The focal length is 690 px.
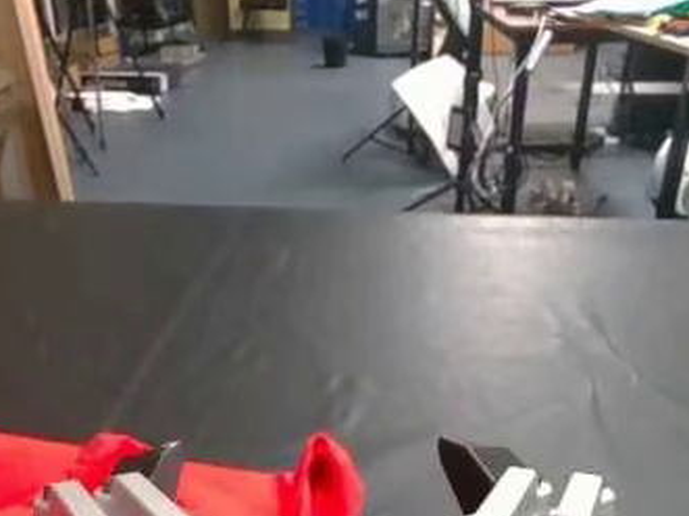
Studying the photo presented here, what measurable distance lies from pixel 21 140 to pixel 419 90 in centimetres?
224.7

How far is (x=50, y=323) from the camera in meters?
0.436

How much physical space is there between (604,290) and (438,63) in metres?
3.078

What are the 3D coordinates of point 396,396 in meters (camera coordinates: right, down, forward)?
(0.027, 0.074, 0.370)

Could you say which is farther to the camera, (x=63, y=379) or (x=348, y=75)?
(x=348, y=75)

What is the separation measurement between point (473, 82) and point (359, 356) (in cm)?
195.7

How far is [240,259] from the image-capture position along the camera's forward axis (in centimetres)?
52.1

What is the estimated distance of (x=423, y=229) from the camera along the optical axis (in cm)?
56.6

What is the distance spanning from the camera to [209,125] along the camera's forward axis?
13.341ft

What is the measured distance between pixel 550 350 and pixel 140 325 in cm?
25.3

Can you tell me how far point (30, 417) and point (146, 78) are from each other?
466.0 centimetres

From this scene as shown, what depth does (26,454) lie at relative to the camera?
0.291 metres

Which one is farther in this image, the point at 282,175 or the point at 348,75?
the point at 348,75

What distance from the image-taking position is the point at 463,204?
93.14 inches

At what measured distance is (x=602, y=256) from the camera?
0.521 meters

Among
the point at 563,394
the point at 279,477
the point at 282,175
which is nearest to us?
the point at 279,477

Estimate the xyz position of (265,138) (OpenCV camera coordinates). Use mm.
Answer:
(-447, -660, 3821)

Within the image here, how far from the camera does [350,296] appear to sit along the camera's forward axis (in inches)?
18.45

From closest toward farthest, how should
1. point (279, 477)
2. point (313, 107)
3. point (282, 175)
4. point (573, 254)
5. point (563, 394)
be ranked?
point (279, 477), point (563, 394), point (573, 254), point (282, 175), point (313, 107)

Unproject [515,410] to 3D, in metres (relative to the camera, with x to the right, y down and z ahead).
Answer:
(0.087, 0.079, 0.360)

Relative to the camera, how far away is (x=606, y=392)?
37.4 centimetres

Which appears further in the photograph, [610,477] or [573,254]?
[573,254]

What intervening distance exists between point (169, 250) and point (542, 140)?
10.448ft
